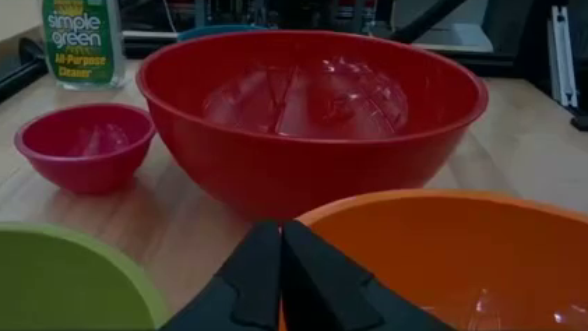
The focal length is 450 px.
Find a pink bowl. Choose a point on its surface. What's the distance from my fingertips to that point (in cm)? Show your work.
Where the fingertips would meet: at (290, 244), depth ≈ 11.0 cm
Pink bowl: at (84, 141), depth ≈ 43.3 cm
Ahead = object depth - fingertip depth = 43.3 - 11.0 = 32.3 cm
Right of the fingertips ≈ -16.7 cm
Down from the fingertips ≈ -4.2 cm
Straight-line distance = √(ahead² + right² + down²) = √(32.3² + (-16.7)² + (-4.2)²) = 36.6 cm
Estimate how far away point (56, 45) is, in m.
0.596
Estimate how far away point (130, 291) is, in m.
0.196
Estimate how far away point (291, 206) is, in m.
0.268
